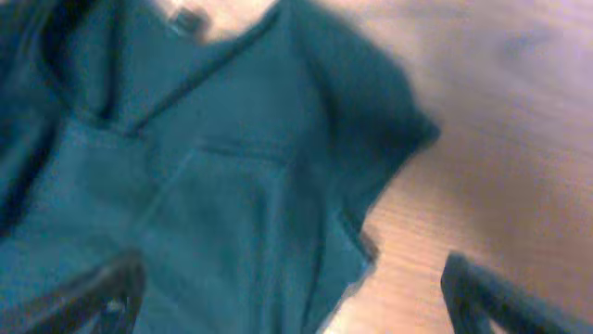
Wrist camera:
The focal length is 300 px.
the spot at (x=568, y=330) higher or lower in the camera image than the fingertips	lower
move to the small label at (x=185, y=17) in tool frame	9.3 cm left, 8.0 cm up and 20.9 cm forward
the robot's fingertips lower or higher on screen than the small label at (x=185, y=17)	lower
